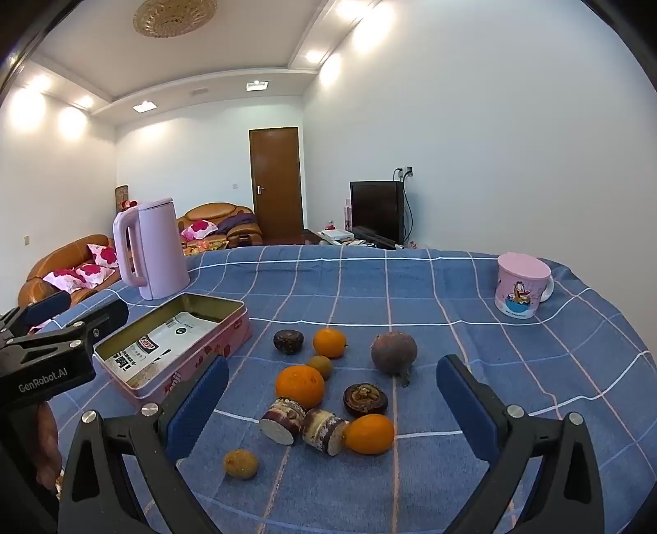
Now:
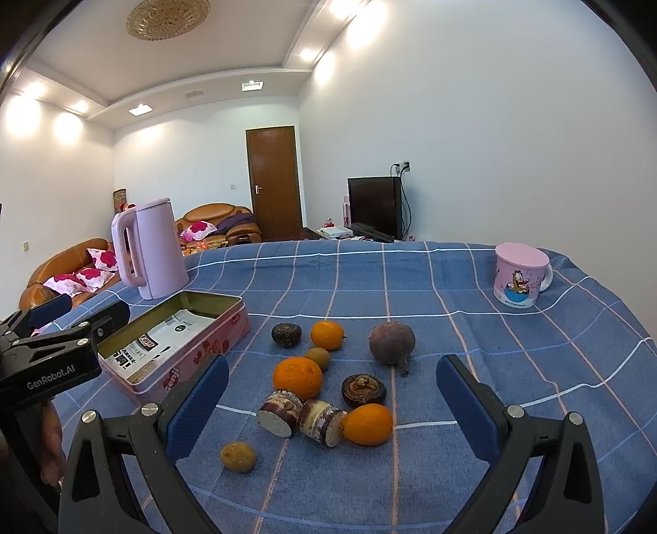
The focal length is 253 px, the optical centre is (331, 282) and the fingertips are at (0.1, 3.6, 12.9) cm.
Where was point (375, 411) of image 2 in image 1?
[377, 421]
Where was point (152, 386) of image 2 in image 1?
[154, 391]
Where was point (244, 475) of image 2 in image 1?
[246, 482]
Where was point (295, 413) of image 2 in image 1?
[298, 422]
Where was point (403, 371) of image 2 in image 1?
[404, 380]
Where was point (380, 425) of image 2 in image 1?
[382, 435]
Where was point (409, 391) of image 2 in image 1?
[410, 401]
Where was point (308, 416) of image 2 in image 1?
[311, 425]
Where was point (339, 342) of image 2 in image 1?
[341, 350]
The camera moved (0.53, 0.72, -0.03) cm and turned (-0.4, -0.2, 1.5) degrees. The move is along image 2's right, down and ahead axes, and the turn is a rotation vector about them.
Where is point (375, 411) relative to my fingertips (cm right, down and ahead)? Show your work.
In image 1: (377, 421)
Lens distortion: too large to triangulate
Estimated depth: about 17.2 cm
Right of the camera: about 3.4 cm
Down from the camera: about 9.7 cm
Offset = (right, down, depth) - fingertips = (3.4, 9.7, 17.2) - (0.1, 3.6, 12.9) = (3.3, 6.1, 4.3) cm
Would the fingertips close on that exact spot? no
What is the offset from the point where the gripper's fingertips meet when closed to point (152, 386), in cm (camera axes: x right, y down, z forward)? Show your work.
In image 1: (154, 391)
Lens distortion: too large to triangulate
Estimated depth: about 18.4 cm
Right of the camera: about -17.2 cm
Down from the camera: about 10.0 cm
Offset = (right, down, depth) - fingertips = (-17.2, 10.0, 18.4) - (0.1, 3.6, 12.9) = (-17.3, 6.4, 5.5) cm
Would the fingertips close on that exact spot? no
